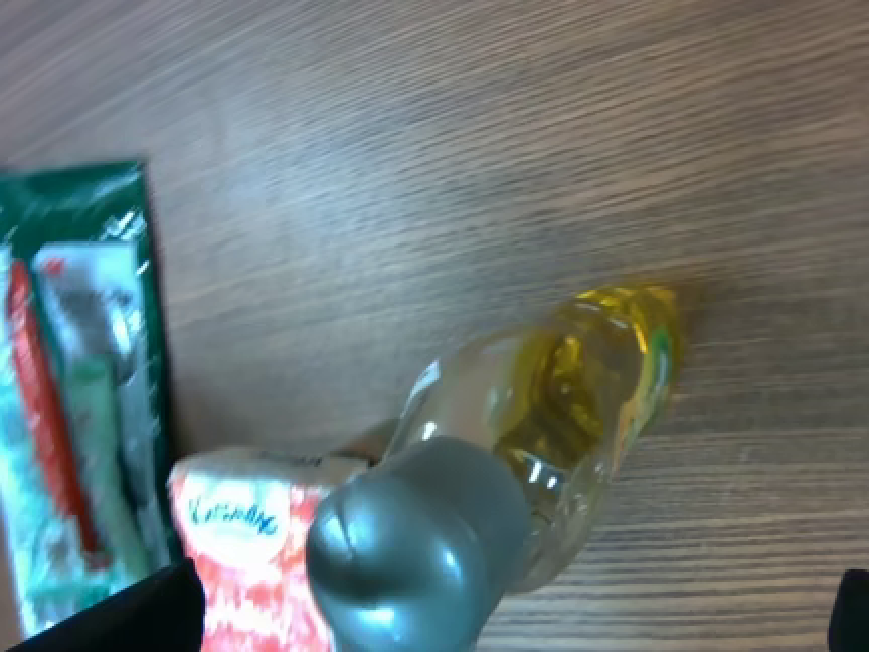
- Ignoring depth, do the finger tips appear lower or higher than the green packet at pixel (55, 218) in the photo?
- Lower.
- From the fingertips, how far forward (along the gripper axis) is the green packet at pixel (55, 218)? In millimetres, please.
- 252 millimetres.
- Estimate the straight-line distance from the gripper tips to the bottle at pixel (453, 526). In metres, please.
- 0.014 metres.
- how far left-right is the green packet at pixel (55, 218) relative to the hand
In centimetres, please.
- 23.4 centimetres left.
